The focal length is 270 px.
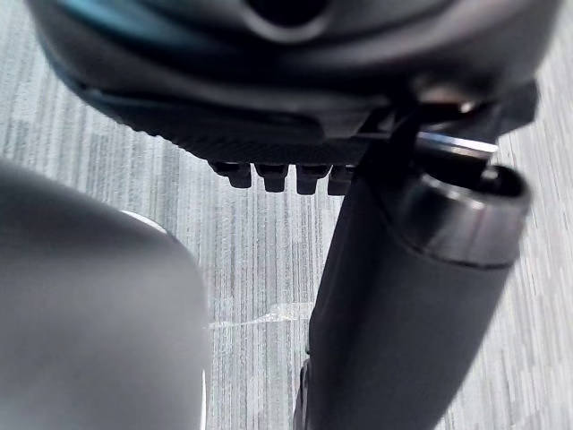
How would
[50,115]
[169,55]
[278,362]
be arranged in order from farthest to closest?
[278,362], [50,115], [169,55]

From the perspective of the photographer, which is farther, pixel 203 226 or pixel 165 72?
pixel 203 226

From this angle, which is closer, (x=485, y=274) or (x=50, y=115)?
(x=485, y=274)

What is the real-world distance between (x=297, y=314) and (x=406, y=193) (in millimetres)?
620

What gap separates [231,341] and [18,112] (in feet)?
1.818

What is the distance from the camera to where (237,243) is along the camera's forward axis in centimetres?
58.2

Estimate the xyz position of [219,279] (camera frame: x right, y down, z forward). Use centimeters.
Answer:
(-16.4, 10.5, 55.4)

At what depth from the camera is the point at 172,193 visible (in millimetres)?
532

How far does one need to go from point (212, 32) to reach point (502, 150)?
1.555 metres

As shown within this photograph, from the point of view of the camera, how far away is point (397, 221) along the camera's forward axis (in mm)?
44

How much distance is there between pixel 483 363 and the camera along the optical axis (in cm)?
91.8

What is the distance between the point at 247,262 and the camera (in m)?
0.587

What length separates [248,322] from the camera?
571 millimetres

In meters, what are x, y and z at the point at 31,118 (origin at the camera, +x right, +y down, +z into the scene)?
(-0.454, -0.188, 0.443)

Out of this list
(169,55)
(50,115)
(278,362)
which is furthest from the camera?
(278,362)

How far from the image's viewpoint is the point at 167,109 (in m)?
0.046

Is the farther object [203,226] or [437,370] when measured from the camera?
[203,226]

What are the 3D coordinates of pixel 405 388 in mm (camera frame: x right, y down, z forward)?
(21, 31, 52)

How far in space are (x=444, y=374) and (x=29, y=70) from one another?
707 millimetres

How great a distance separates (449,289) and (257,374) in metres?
0.614

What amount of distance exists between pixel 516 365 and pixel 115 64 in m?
1.413

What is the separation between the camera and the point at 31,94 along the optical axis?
447mm

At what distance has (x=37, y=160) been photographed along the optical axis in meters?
0.440
